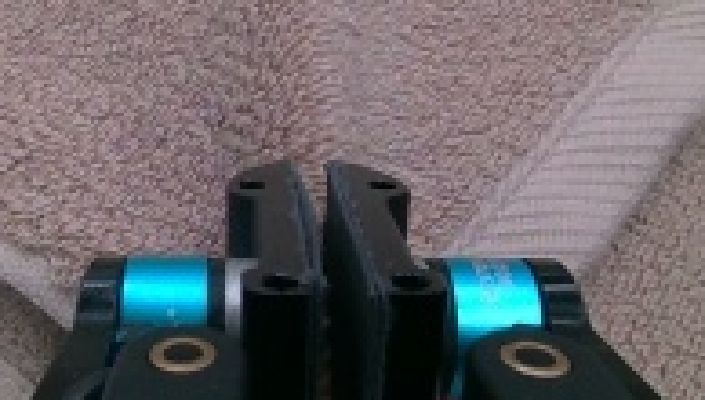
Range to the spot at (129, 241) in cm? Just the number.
11.7
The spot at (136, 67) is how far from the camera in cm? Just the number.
14.7
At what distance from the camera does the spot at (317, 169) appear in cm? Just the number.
13.0
